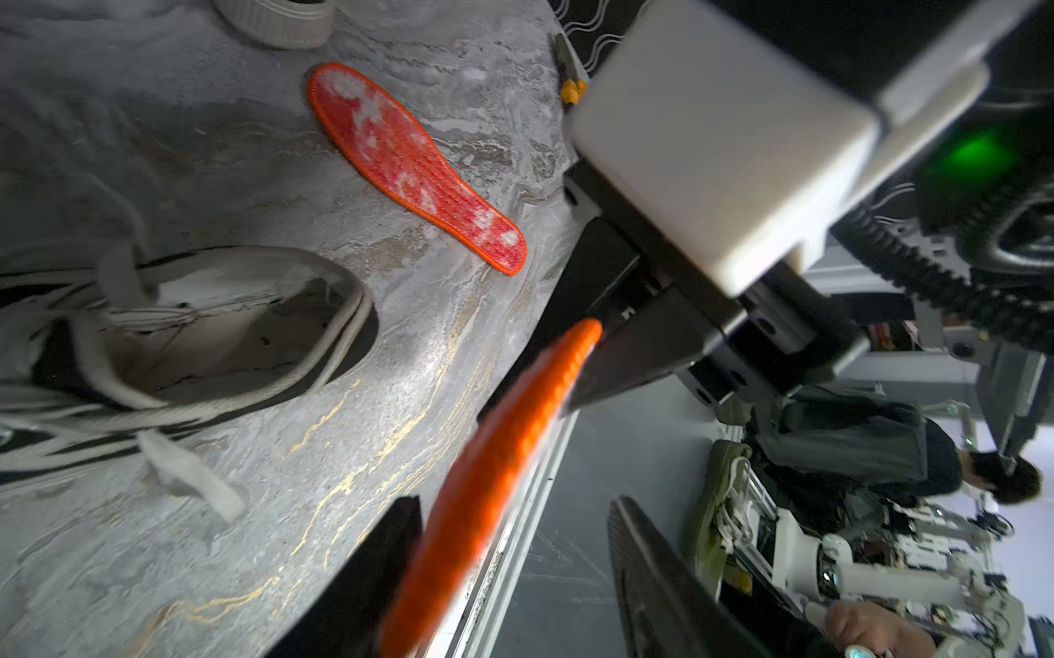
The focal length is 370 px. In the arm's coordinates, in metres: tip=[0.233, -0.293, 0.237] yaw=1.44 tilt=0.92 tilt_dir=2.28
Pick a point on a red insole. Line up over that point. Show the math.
Red insole: pixel (371, 126)
Spot straight below the gripper: (310, 430)
Offset right in the image ~ 0.026 m
Offset up in the image ~ 0.227 m
Image right, in the arm's axes = (cos(yaw), sin(yaw)) = (cos(1.44), sin(1.44)) = (0.130, 0.991)
Image up, in the arm's axes = (-sin(yaw), cos(yaw)) = (-0.991, 0.130)
Move = offset right * image right + offset up * image up = 0.026 * (0.130, 0.991) + 0.227 * (-0.991, 0.130) = (-0.222, 0.055) m
Target = tip + move = (0.233, -0.293) + (-0.222, 0.055) = (0.011, -0.238) m
Distance to move = sqrt((-0.222)**2 + 0.055**2) = 0.229 m
Already lined up (within 0.02 m)? 0.229 >= 0.02, so no
